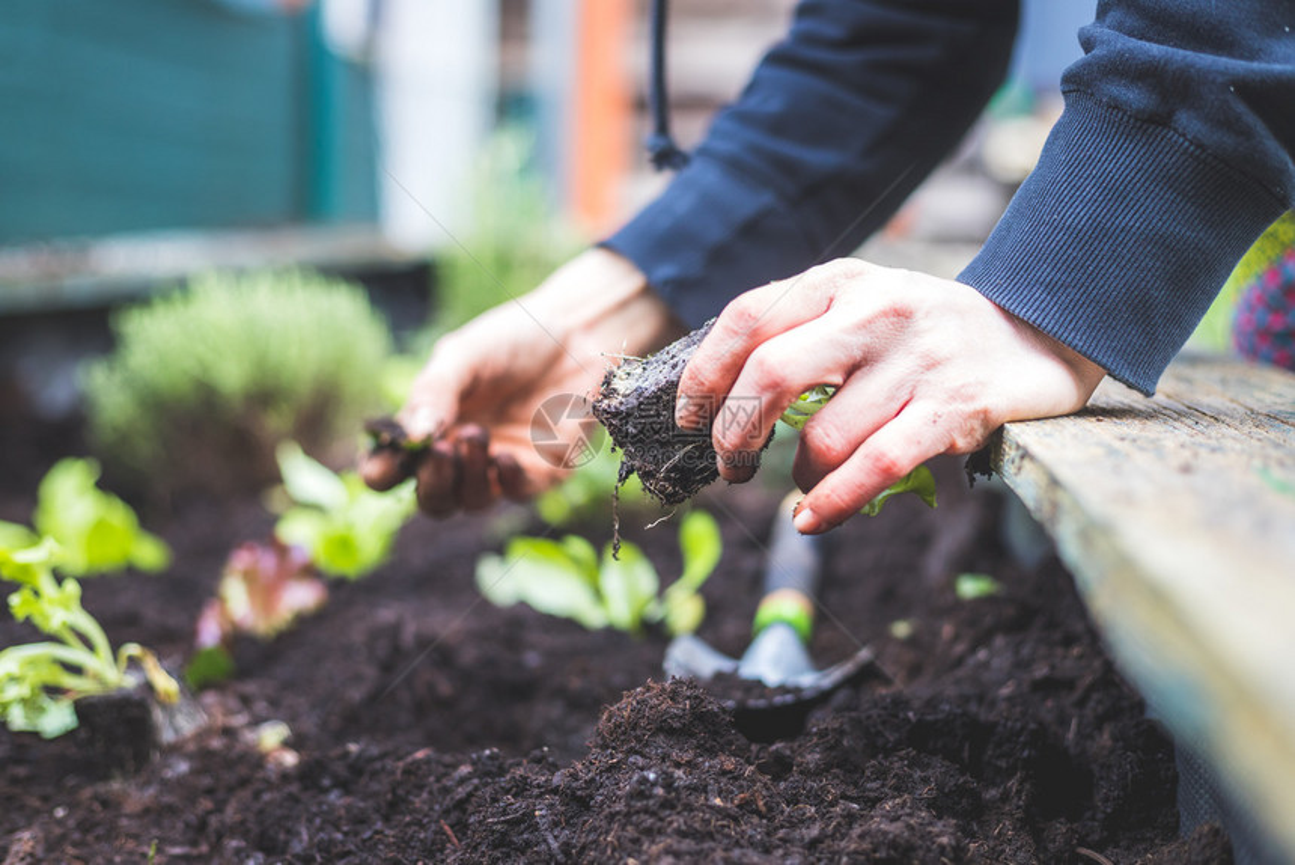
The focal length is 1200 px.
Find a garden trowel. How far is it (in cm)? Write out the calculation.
Pixel: (776, 642)
Endpoints: (752, 739), (794, 495)
Size in the image = sqrt((794 - 752)**2 + (739 - 495)**2) = 248 px
Actual size ~ 11.6 cm
Distance from the camera = focal length * actual size / size in the image = 1200 * 11.6 / 248 = 56.1 cm
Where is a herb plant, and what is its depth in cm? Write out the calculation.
Pixel: (234, 379)
Endpoints: (89, 427), (384, 324)
Size in the image = sqrt((384 - 89)**2 + (427 - 324)**2) = 312 px
Actual size ~ 24.3 cm
Distance from the camera = focal length * actual size / size in the image = 1200 * 24.3 / 312 = 93.5 cm
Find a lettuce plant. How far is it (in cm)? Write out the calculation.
Pixel: (606, 580)
Endpoints: (476, 580), (705, 580)
Size in the image = 705 - 476 = 229 px
Actual size ~ 12.6 cm
Distance from the camera = focal length * actual size / size in the image = 1200 * 12.6 / 229 = 66.0 cm
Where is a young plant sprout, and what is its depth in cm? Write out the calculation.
Pixel: (684, 451)
Endpoints: (594, 403), (934, 487)
Size in the image = sqrt((934 - 594)**2 + (487 - 403)**2) = 350 px
Actual size ~ 12.0 cm
Distance from the camera = focal length * actual size / size in the image = 1200 * 12.0 / 350 = 41.1 cm
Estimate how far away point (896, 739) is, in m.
0.417
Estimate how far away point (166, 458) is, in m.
0.933
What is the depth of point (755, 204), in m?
0.539
